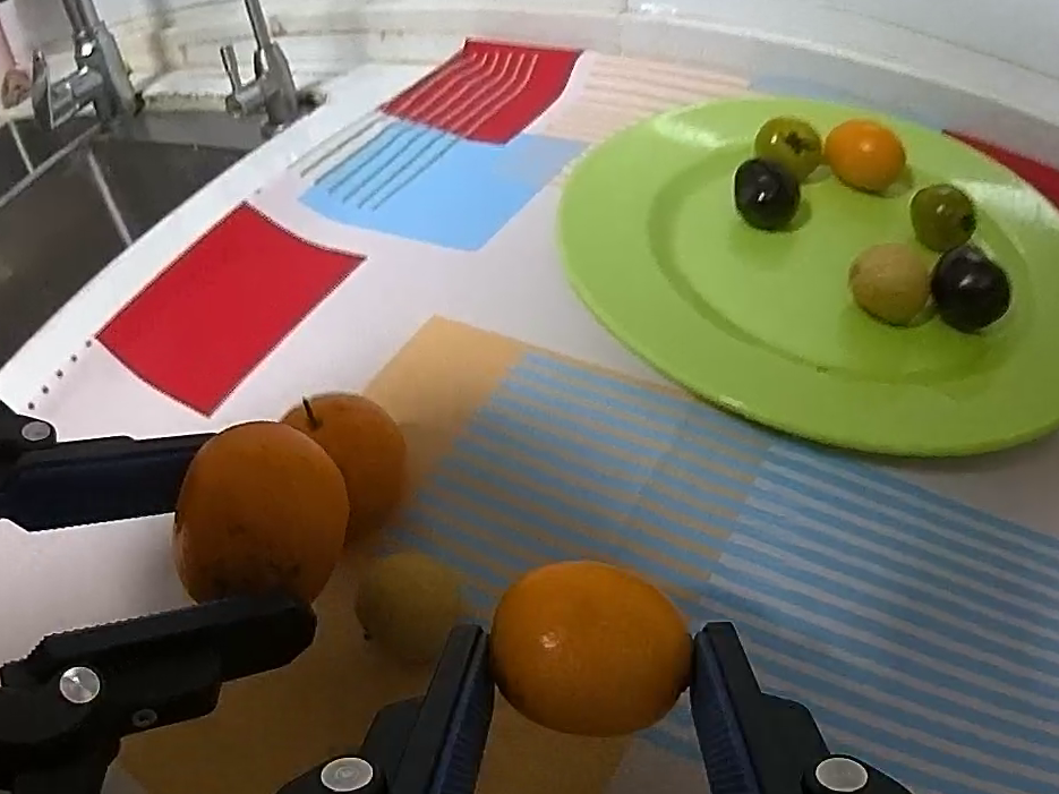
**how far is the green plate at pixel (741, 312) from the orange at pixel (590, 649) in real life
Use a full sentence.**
The green plate at pixel (741, 312) lies at a distance from the orange at pixel (590, 649) of about 155 millimeters.

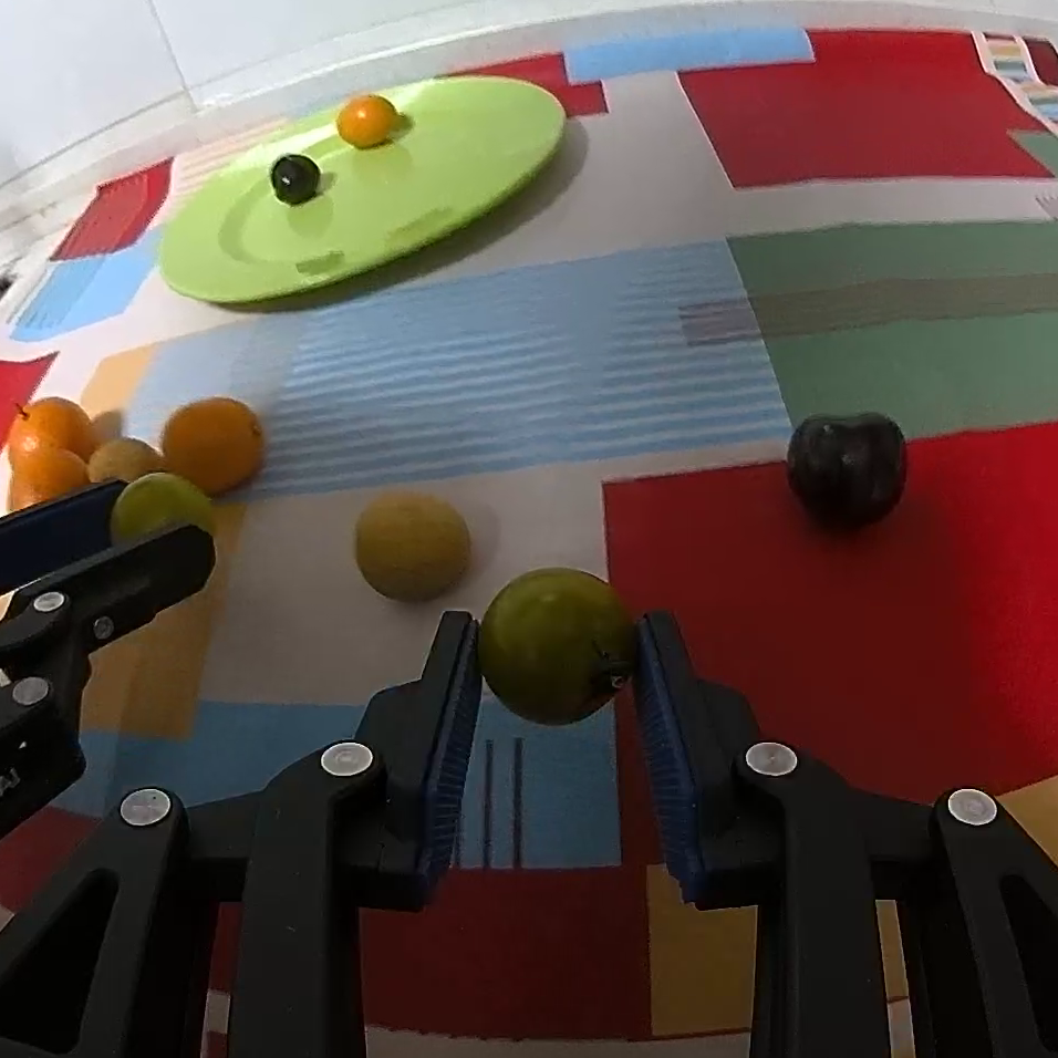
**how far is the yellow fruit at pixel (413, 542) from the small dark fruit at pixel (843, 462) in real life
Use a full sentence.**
The yellow fruit at pixel (413, 542) lies at a distance from the small dark fruit at pixel (843, 462) of about 103 millimeters.

